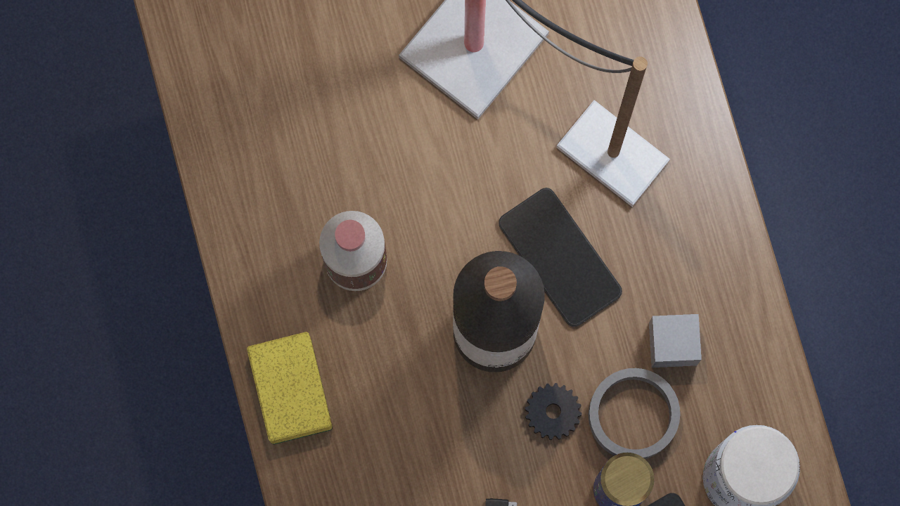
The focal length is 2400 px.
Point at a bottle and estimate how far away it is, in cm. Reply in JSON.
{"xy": [353, 250], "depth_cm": 240.3}
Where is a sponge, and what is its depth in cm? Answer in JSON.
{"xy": [289, 388], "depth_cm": 248.1}
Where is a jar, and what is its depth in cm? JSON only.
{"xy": [751, 469], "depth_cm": 235.2}
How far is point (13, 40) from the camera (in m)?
3.436
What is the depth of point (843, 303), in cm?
336.7
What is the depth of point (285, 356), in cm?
248.7
